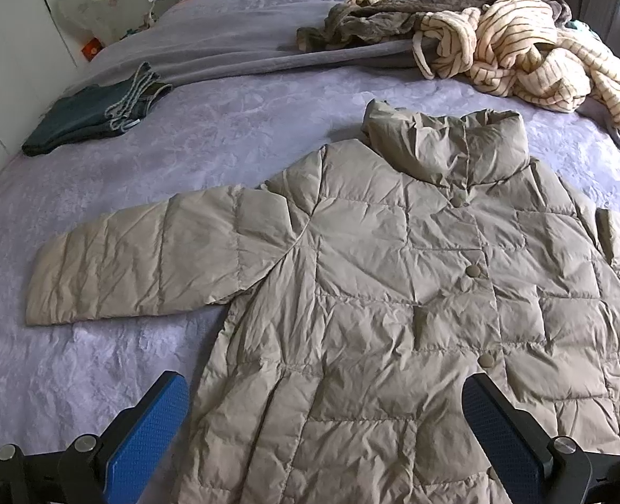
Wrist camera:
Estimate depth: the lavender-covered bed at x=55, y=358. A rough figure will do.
31cm
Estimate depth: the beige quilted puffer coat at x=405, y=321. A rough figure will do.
29cm
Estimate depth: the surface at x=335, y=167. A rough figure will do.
39cm
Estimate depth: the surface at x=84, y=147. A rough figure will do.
56cm
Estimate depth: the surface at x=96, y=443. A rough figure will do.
6cm
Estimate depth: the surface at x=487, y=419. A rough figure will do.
8cm
